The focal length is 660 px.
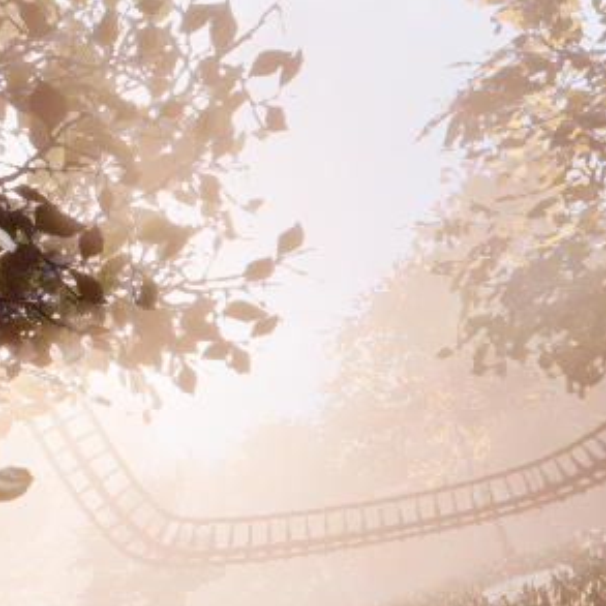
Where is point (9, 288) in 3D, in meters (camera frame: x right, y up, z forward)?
(-2.66, 0.09, 6.25)

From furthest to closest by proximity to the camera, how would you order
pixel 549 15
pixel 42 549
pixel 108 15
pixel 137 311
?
pixel 42 549 > pixel 549 15 > pixel 137 311 > pixel 108 15

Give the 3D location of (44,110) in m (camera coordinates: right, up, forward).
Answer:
(-1.89, 1.38, 5.16)

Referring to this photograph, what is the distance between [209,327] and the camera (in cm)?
811

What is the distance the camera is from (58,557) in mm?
53823

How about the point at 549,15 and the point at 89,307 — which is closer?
the point at 89,307

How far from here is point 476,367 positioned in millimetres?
19552

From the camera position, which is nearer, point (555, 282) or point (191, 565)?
point (555, 282)

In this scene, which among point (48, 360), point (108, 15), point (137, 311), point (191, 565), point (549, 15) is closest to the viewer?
point (108, 15)

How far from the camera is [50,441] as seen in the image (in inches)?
2397

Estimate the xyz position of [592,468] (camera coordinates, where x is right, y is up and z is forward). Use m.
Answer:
(12.68, -7.31, 27.63)

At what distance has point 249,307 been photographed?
822 cm

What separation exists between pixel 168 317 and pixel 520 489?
57.7m

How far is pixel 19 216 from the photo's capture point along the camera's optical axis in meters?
5.68

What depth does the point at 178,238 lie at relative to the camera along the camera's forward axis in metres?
6.24

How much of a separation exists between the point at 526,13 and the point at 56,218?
15812 mm

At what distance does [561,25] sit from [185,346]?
14.3 metres

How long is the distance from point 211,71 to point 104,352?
140 inches

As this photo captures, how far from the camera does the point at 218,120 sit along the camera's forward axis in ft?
20.8

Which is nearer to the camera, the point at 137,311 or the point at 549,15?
the point at 137,311

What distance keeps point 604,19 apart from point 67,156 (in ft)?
46.9

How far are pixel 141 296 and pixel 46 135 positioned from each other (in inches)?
62.1

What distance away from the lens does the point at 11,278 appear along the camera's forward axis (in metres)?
6.20
